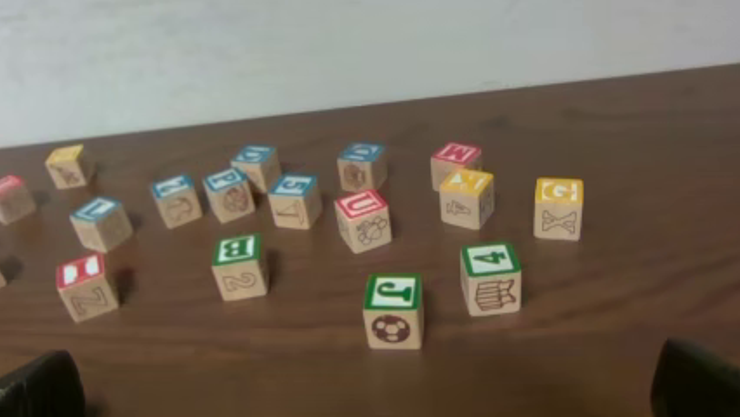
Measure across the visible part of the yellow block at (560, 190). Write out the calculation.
Physical span ≈ 2.9 cm
Endpoints: (537, 189), (582, 192)
Span in pixels = sqrt((582 - 537)^2 + (192 - 189)^2) = 45 px
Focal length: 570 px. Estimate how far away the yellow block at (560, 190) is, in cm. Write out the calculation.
Distance from the camera = focal length * physical span / span in pixels = 570 * 2.9 / 45 = 36.7 cm
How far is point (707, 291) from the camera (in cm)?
32.5
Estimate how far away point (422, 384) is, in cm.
29.6
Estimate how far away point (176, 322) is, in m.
0.363
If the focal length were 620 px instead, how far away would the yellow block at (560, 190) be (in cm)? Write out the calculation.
Distance from the camera = focal length * physical span / span in pixels = 620 * 2.9 / 45 = 40.0 cm
